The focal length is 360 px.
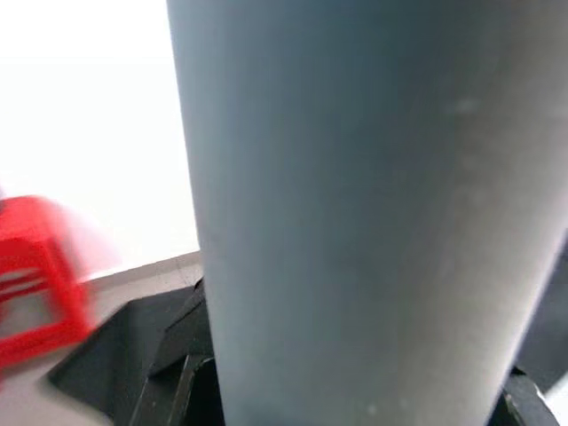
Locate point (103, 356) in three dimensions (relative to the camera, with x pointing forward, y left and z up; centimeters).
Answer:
(31.6, 16.4, -13.1)

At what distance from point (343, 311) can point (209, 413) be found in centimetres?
3.1

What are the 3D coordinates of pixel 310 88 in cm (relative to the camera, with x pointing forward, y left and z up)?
(4.1, -0.3, 1.4)

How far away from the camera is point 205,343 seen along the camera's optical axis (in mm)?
64

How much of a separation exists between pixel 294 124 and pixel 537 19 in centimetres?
2.8

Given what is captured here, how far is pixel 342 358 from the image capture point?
0.174 feet

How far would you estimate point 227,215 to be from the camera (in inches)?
1.98

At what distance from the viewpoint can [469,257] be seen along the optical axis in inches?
1.81

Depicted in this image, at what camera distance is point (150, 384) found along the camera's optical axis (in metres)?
0.06

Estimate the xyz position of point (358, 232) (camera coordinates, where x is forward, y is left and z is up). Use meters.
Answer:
(0.045, -0.009, -0.003)

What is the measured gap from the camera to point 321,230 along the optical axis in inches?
1.81

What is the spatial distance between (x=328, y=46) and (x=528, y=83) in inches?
0.91

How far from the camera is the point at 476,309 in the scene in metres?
0.05

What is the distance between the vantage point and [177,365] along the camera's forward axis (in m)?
0.06

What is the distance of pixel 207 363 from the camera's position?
2.43 inches

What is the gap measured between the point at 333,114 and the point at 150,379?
0.181 feet
